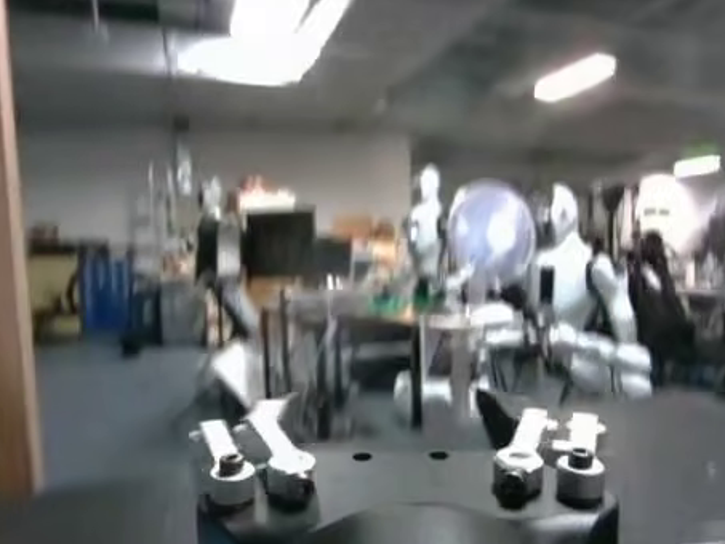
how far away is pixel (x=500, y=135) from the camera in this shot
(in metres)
Around 6.89 meters
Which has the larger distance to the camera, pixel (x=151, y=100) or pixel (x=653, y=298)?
Pixel (x=151, y=100)
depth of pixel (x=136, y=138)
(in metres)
Around 7.27 meters
